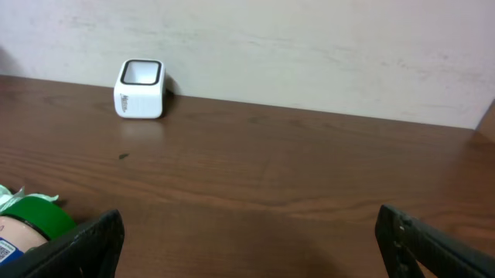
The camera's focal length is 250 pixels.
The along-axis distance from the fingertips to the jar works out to 0.086 m.
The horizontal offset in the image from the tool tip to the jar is 0.175 m to the left.
